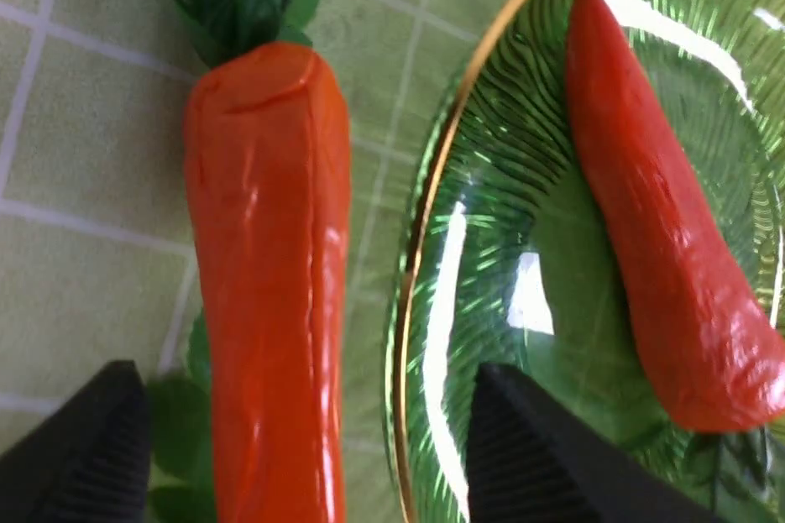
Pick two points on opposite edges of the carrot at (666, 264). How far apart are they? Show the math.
Real span ≈ 12.5 cm
Endpoints: (566, 71), (751, 427)
Span in the image = √((751 - 566)² + (427 - 71)²) = 401 px
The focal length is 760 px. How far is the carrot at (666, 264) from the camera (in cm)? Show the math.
Distance = focal length · real span / span in the image = 760 · 12.5 / 401 = 23.7 cm
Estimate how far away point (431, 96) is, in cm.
22.1
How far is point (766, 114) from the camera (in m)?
0.275
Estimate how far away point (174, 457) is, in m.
0.187
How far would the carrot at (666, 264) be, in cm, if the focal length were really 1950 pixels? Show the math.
Distance = focal length · real span / span in the image = 1950 · 12.5 / 401 = 60.8 cm
